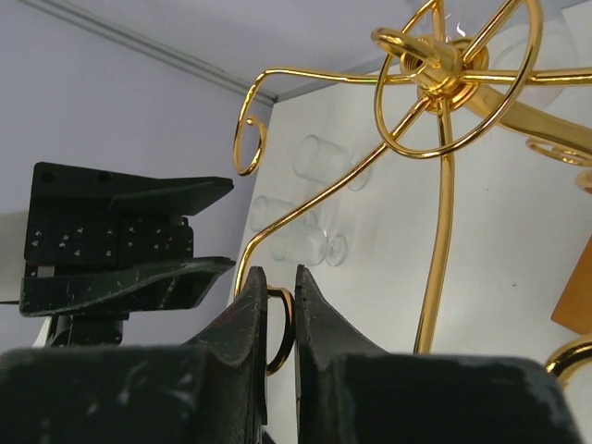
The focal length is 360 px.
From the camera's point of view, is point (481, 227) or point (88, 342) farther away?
Point (481, 227), I'd say.

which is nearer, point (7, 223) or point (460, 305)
Point (7, 223) is nearer the lens.

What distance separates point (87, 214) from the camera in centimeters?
It's roughly 23.1 centimetres from the lens.

